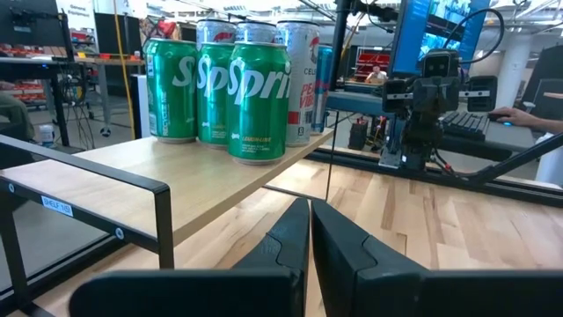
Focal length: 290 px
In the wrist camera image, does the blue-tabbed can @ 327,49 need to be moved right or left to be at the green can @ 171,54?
left
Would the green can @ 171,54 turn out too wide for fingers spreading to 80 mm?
No.
